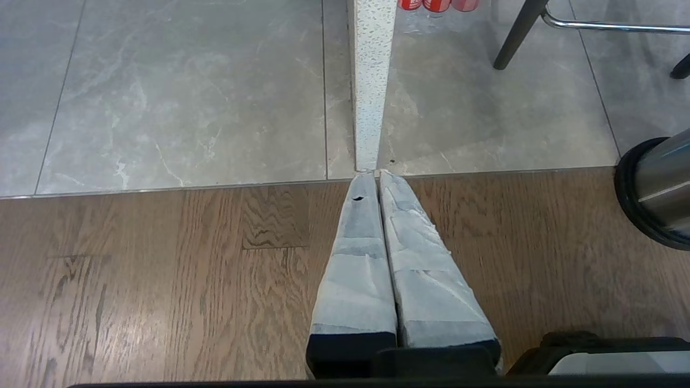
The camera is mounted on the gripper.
[request] I'd like the distance from the camera to the wood floor at <161, 281>. Measure in millimeters. Number only.
[reply] 658
[request] I'd like the distance from the camera to point <394, 118>. Measure in millimeters. Number only.
[reply] 762
[request] I'd like the distance from the camera to point <329, 230>. Measure in millimeters. Number only.
[reply] 686
[request] I'd like the distance from the camera to point <48, 246>. Measure in millimeters. Number only.
[reply] 688
[request] I'd like the distance from the camera to point <232, 121>. Measure in millimeters. Number only.
[reply] 766
[request] I'd like the distance from the camera to point <618, 284>. Measure in millimeters. Number only.
[reply] 642
[request] Checking: how far is point <126, 281> from my camera right now? Measure in millimeters. Number only.
[reply] 661
[request] How far is point <618, 284> located from the wood floor at <161, 281>? Measure in millimeters. Number only.
[reply] 846
